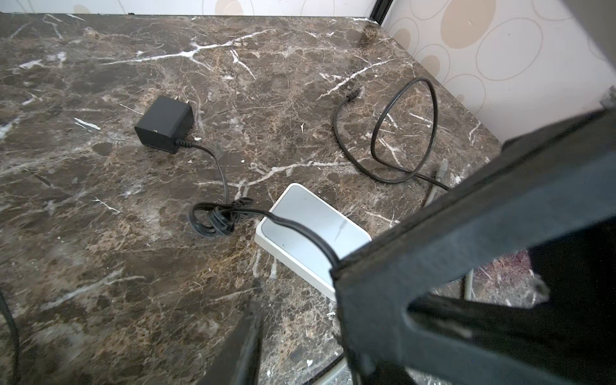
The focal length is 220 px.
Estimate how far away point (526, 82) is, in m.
0.44
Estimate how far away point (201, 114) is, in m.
0.27
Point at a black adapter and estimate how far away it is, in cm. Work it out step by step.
Position in the image: (163, 126)
Edge pixels: (151, 147), (178, 101)
Apparent size = sqrt((178 - 151)**2 + (147 - 101)**2) = 53 px
True size ~ 5.4 cm
Depth = focal length * true size / apparent size = 220 * 5.4 / 53 = 22.4 cm
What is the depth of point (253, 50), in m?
0.36
